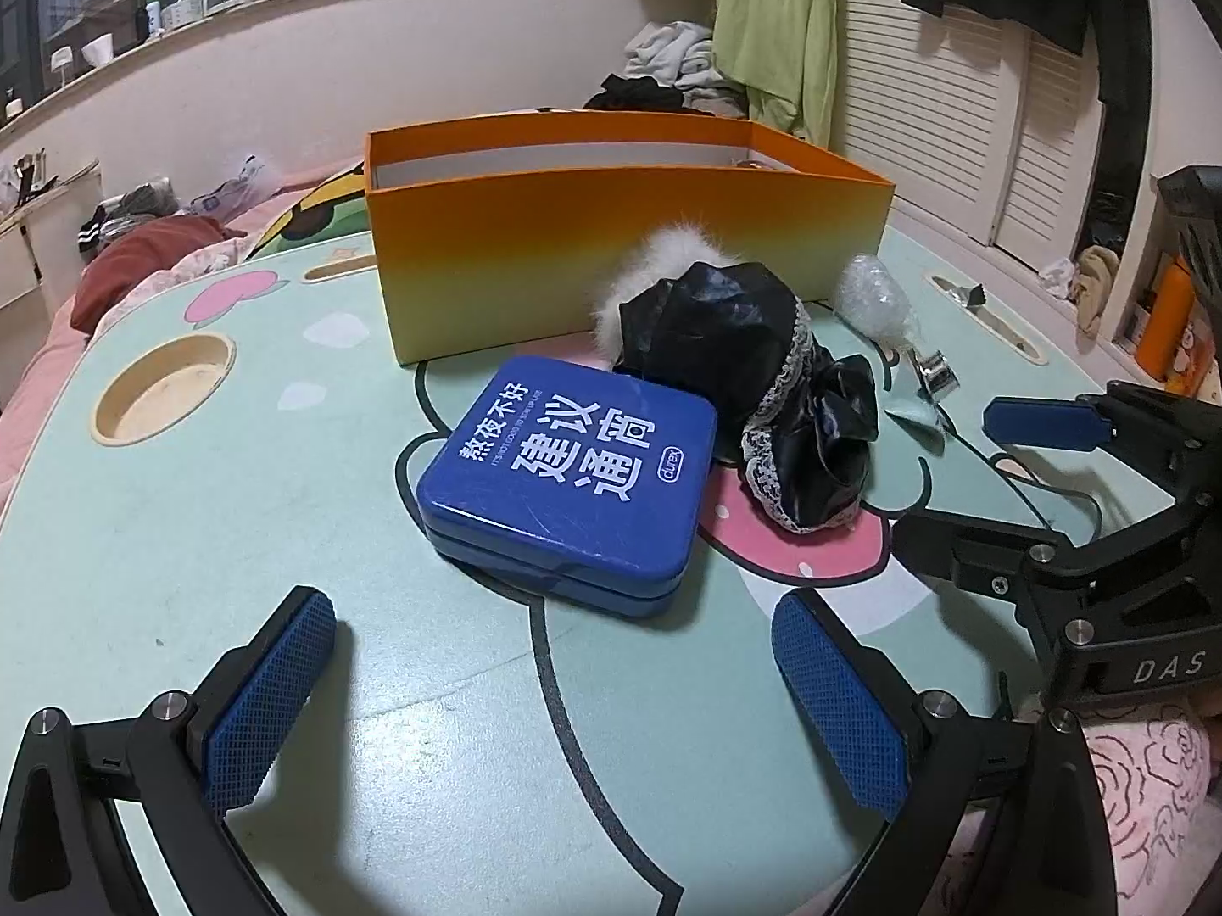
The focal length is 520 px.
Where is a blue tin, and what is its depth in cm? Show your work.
Pixel: (565, 485)
Edge pixels: (445, 446), (696, 515)
Size in pixels = sqrt((696 - 445)^2 + (515 - 446)^2) = 260 px
Real size ≈ 6.3 cm
Distance = focal length * real size / size in pixels = 520 * 6.3 / 260 = 12.6 cm
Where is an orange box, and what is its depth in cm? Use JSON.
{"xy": [504, 221], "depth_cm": 15.9}
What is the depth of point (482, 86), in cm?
113.5
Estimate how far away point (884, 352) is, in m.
0.20
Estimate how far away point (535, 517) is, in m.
0.11
